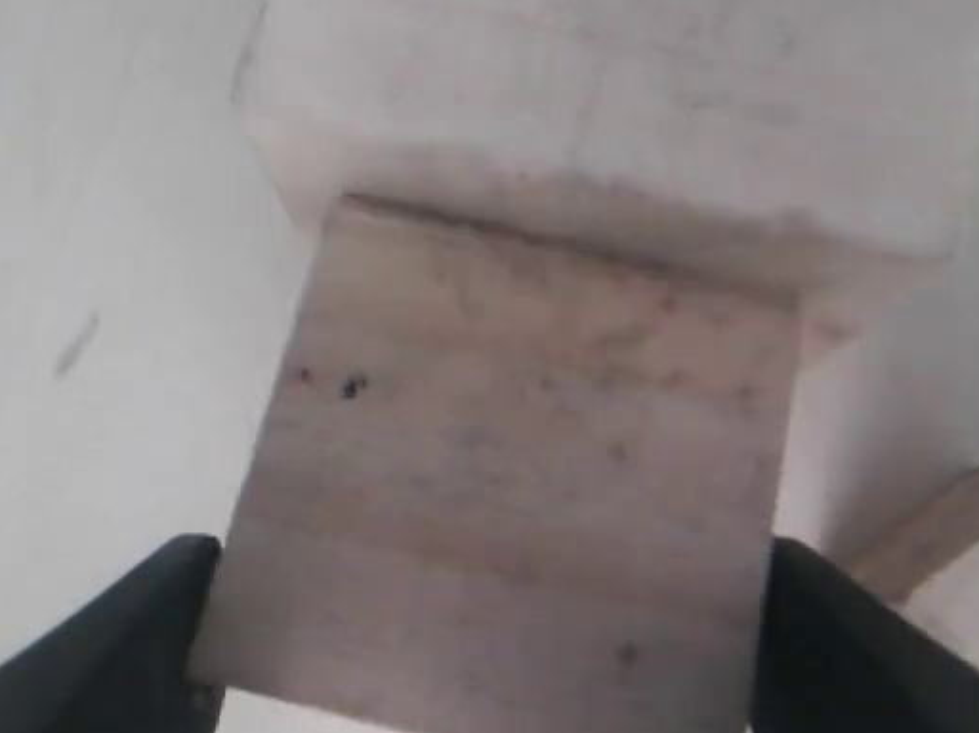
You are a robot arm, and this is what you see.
Input: gripper-frame offset to the held cube at column 523, row 476?
Output: Head 0.5cm right, 2.1cm up and 0.8cm back.
